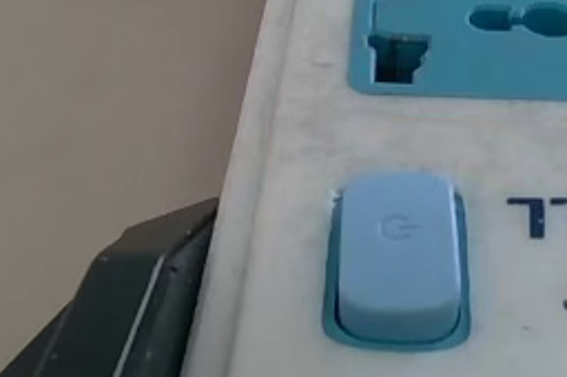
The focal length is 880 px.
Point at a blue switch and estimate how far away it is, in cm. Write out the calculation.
Pixel: (399, 236)
Endpoints: (328, 260), (461, 260)
Apparent size = 461 - 328 = 133 px
Actual size ~ 1.2 cm
Depth = focal length * actual size / apparent size = 880 * 1.2 / 133 = 7.9 cm
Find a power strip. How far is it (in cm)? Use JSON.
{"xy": [508, 362], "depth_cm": 7.2}
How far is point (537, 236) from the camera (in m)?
0.082
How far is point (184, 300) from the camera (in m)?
0.078
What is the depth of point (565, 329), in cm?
7.4
